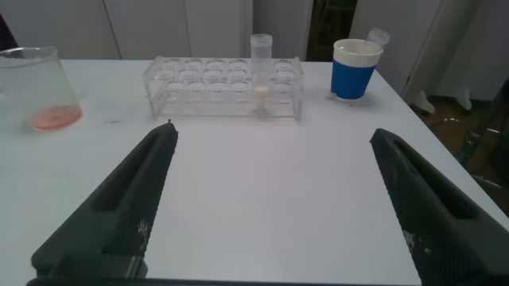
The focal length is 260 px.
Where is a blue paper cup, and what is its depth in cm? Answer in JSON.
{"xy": [352, 71], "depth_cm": 41.4}
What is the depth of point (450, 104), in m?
1.794
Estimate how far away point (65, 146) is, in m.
0.362
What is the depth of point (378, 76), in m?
0.541
